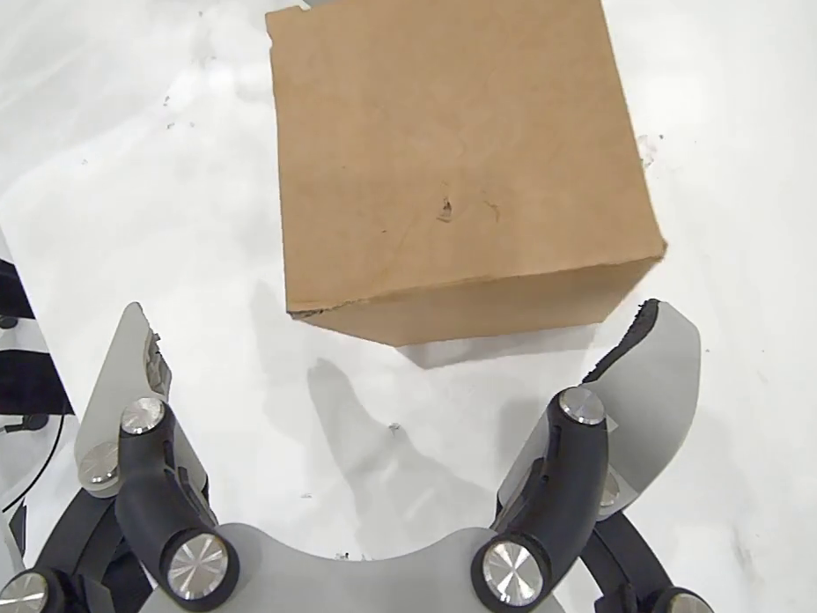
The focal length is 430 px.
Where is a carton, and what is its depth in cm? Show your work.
Position in the image: (450, 162)
Edges: (281, 205), (628, 112)
Size in pixels = √((628 - 281)² + (205 - 112)²) = 359 px
True size ≈ 7.8 cm
Distance = focal length × true size / size in pixels = 430 × 7.8 / 359 = 9.3 cm
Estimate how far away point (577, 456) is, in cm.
7.0
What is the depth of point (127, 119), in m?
0.284
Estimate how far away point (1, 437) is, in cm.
111.8
